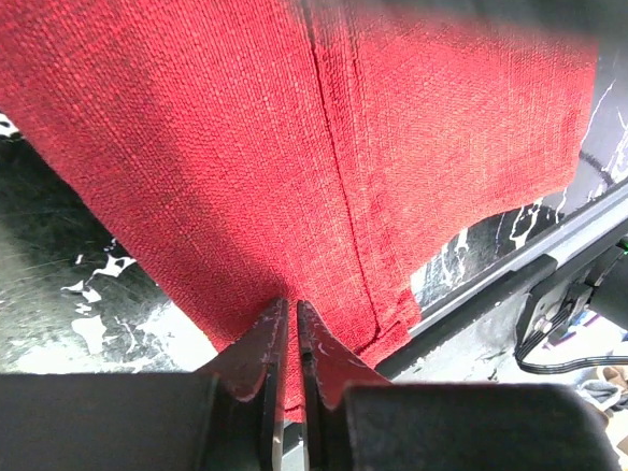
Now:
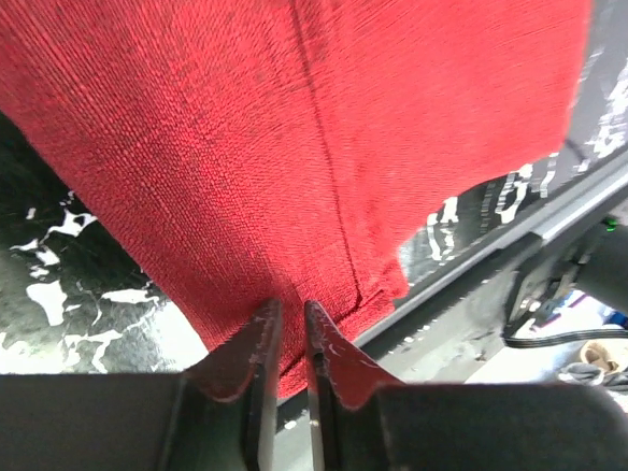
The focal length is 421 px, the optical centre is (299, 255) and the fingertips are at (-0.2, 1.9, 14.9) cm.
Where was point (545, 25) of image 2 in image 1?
[555, 73]
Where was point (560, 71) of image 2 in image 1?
[570, 114]
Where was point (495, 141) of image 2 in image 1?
[505, 177]
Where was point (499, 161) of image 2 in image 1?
[509, 196]
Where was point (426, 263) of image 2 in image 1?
[438, 289]
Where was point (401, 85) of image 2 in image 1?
[414, 132]
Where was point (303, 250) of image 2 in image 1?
[323, 283]
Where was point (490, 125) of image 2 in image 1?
[500, 163]
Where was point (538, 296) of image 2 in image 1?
[551, 317]
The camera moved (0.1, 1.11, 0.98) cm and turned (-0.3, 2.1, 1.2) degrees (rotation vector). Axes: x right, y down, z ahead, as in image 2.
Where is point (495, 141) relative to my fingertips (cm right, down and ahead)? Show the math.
Match in image 1: (505, 177)
Lens distortion: small
Without the rotation = (505, 177) rotated by (0.3, -2.1, -1.2) degrees = (485, 172)
Parallax in y = 172 - 141 = 31 px
Pixels from centre = 172 - 255 = -83 px
Depth = (focal length · move down - pixels from centre · move ahead) / parallax = (421 · 1.11 - (-83) · 0.98) / 31 = (467.31 - (-81.34)) / 31 = 548.65 / 31 = 17.7 cm
Right of the camera = (x - centre x) · depth / focal length = (495 - 299) · 17.7 / 421 = 8.2 cm
Down from the camera = (y - centre y) · depth / focal length = (141 - 255) · 17.7 / 421 = -4.8 cm
Offset = (right, down, depth) - fingertips = (8.2, -4.8, 17.7) - (-0.2, 1.9, 14.9) = (8.4, -6.7, 2.8) cm
Is that point where the fingertips would close? no
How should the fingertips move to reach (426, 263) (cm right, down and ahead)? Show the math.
Match in image 1: (438, 289)
Lens distortion: small
Without the rotation = (438, 289) rotated by (0.3, -2.1, -1.2) degrees = (422, 284)
Parallax in y = 284 - 263 = 21 px
Pixels from centre = 284 - 255 = 29 px
Depth = (focal length · move down - pixels from centre · move ahead) / parallax = (421 · 1.11 - 29 · 0.98) / 21 = (467.31 - 28.42) / 21 = 438.89 / 21 = 20.9 cm
Right of the camera = (x - centre x) · depth / focal length = (426 - 299) · 20.9 / 421 = 6.3 cm
Down from the camera = (y - centre y) · depth / focal length = (263 - 255) · 20.9 / 421 = 0.4 cm
Offset = (right, down, depth) - fingertips = (6.3, 0.4, 20.9) - (-0.2, 1.9, 14.9) = (6.5, -1.5, 6.0) cm
Is that point where the fingertips would close? no
